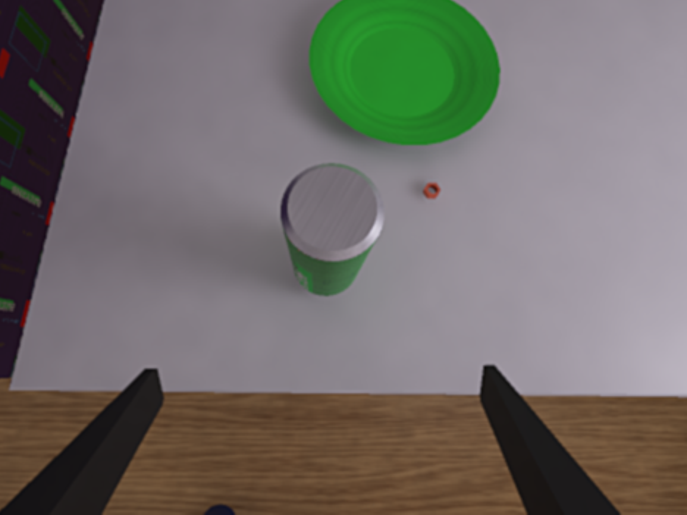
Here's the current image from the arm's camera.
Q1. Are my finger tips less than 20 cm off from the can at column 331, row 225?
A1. yep

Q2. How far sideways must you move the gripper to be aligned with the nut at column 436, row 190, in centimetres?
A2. right 8.7 cm

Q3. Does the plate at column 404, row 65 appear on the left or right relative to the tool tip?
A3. right

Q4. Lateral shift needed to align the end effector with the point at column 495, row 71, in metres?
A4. right 0.148 m

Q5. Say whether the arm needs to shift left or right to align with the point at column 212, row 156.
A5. left

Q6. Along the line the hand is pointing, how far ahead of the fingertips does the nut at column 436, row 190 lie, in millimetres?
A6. 247 mm

